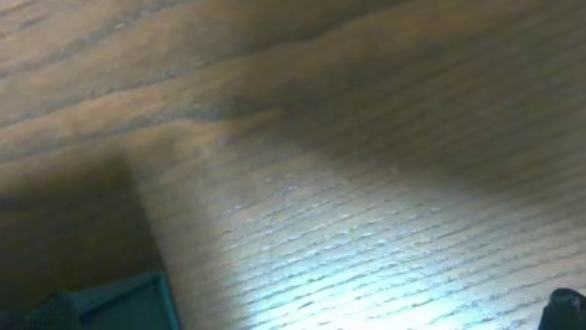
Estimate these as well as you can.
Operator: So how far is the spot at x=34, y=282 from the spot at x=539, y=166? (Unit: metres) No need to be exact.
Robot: 0.19 m
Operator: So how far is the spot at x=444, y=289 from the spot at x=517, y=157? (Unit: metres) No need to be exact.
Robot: 0.05 m
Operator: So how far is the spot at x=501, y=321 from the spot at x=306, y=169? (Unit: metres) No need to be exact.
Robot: 0.08 m
